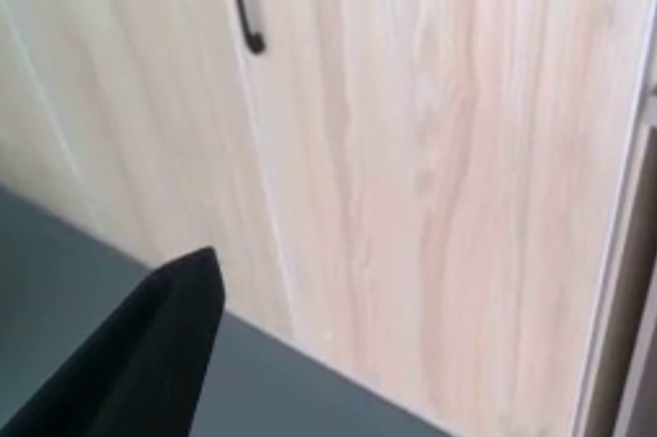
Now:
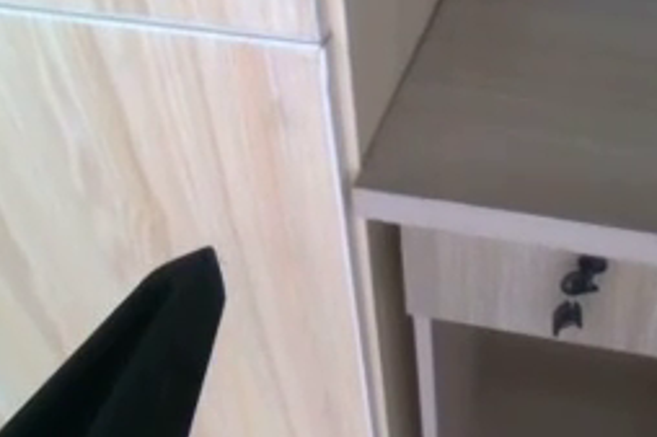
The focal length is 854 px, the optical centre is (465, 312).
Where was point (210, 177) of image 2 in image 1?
[529, 62]
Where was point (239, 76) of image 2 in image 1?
out of view
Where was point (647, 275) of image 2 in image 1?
out of view
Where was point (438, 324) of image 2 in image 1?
out of view
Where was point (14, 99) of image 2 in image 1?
out of view
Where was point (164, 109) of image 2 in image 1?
out of view
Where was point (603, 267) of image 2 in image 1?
out of view
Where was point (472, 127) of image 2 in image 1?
out of view
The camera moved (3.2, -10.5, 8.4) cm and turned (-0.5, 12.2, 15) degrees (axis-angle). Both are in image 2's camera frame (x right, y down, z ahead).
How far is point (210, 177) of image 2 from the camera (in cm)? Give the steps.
Same point in image 1: (529, 62)
Lens distortion: small
Corrected for the turn = (529, 62) rotated by (0.5, -12.2, -15) degrees = (279, 66)
Disparity in y = 66 - 177 = -111 px
Pixels from centre = 66 - 312 = -246 px
Depth = (focal length · move down - pixels from centre · move ahead) / disparity = (854 · (-10.5) - (-246) · 8.4) / (-111) = (-8967 - (-2066.4)) / (-111) = -6900.6 / (-111) = 62.2 cm
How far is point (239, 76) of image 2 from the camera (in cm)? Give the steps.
Same point in image 1: out of view, so can't triangulate
Depth ≈ 55.2 cm
